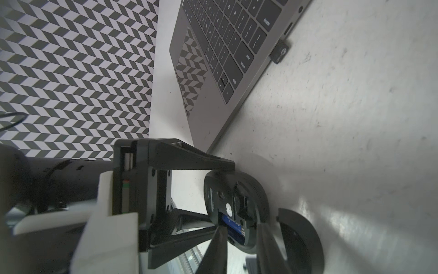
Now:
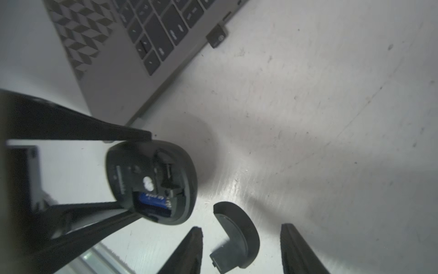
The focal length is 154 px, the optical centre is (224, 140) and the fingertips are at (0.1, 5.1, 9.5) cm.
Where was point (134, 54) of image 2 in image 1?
[217, 90]
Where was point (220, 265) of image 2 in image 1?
out of view
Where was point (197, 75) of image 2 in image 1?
[263, 93]
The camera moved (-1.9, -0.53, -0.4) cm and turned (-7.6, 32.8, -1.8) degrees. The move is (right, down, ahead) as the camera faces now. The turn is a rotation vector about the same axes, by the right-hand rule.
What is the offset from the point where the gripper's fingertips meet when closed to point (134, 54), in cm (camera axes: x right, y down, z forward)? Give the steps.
Same point in image 1: (217, 90)
Lens distortion: small, but non-square pixels can throw off triangulation
Estimated depth ≈ 15.5 cm
Right of the camera ≈ -9.2 cm
Down from the camera ≈ -8.2 cm
Offset = (right, down, depth) - fingertips = (-9.2, -8.2, 15.5) - (0.1, 5.1, 9.5) = (-9.3, -13.3, 6.0) cm
Is that point where the fingertips would close? no
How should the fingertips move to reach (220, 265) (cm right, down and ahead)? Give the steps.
Same point in image 1: out of view, so can't triangulate
Estimated depth ≈ 13.1 cm
Right of the camera ≈ -0.4 cm
Down from the camera ≈ 9.9 cm
Offset = (right, down, depth) - fingertips = (-0.4, 9.9, 13.1) - (0.1, 5.1, 9.5) = (-0.5, 4.8, 3.6) cm
Is that point where the fingertips would close? no
